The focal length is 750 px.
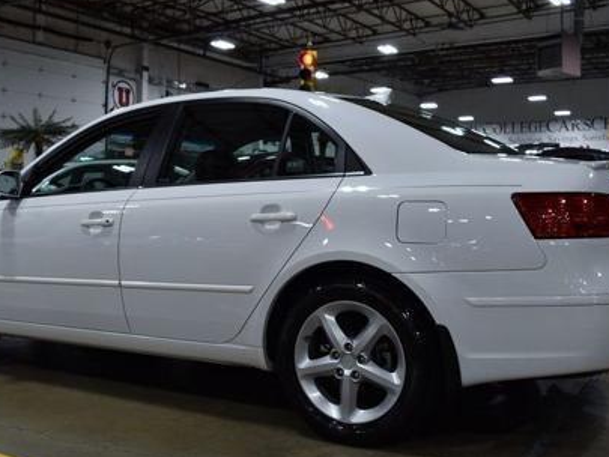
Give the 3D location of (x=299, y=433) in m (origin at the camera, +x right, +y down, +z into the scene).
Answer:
(-0.02, 0.87, 3.17)

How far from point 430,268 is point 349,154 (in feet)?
1.98

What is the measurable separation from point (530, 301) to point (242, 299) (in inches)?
45.7

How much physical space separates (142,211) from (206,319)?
605 mm

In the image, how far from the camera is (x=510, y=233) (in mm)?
2696

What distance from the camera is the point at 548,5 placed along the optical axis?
22930mm

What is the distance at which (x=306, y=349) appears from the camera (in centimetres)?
308

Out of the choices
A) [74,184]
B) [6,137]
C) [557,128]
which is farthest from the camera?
[557,128]

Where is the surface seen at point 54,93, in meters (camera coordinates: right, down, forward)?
(-7.61, -4.10, 22.31)

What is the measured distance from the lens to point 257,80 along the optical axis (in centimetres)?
3049

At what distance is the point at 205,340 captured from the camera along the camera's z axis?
10.8ft

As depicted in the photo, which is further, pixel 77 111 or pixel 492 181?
pixel 77 111

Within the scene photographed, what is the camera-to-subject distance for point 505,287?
270 cm

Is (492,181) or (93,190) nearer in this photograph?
(492,181)

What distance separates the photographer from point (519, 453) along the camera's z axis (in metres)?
2.96

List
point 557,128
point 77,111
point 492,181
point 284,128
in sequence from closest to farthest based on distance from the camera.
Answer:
point 492,181, point 284,128, point 77,111, point 557,128

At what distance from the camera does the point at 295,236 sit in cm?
302

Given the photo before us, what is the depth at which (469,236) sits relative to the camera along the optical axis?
273 cm

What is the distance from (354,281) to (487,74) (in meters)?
32.5

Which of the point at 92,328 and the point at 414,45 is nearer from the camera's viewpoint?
the point at 92,328

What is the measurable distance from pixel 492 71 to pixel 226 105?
31.3 metres

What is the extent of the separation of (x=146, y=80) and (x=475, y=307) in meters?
24.0

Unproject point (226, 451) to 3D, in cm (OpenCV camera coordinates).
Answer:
(-31, 88, 295)
